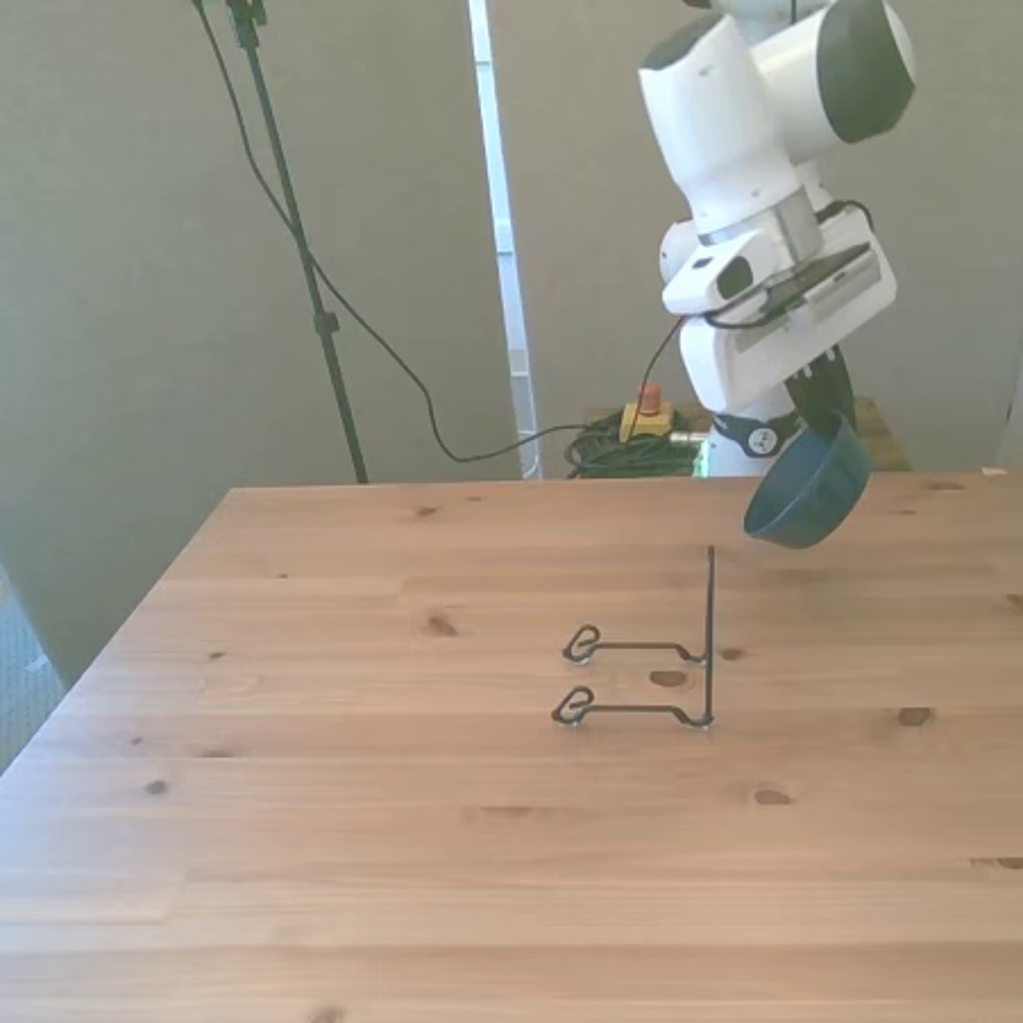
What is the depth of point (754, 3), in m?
0.803
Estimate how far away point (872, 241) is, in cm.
71.0
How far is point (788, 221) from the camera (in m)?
0.638
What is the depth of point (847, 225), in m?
0.699
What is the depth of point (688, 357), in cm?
67.6
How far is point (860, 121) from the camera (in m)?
0.656
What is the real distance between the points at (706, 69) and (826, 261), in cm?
17.2
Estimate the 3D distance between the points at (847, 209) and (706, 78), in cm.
17.6
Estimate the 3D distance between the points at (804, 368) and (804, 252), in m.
0.094
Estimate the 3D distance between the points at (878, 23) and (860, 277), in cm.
17.6
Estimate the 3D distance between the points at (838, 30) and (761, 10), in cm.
22.0
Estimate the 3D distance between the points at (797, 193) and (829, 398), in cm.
16.3
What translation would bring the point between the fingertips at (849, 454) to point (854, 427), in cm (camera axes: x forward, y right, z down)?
-1.6, 0.0, -2.1
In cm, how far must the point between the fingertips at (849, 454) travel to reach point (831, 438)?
2.8
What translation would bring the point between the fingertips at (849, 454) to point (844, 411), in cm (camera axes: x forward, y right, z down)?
-2.4, -1.0, -3.3
